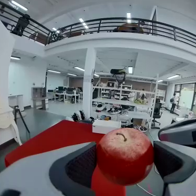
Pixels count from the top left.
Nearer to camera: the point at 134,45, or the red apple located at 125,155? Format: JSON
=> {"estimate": "red apple located at 125,155"}
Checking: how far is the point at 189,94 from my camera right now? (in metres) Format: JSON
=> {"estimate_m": 2.95}
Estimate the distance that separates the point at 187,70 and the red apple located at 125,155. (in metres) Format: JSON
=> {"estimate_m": 4.96}
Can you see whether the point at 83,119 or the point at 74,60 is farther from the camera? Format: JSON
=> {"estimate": "point at 74,60"}
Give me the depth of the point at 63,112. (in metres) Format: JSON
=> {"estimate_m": 4.07}
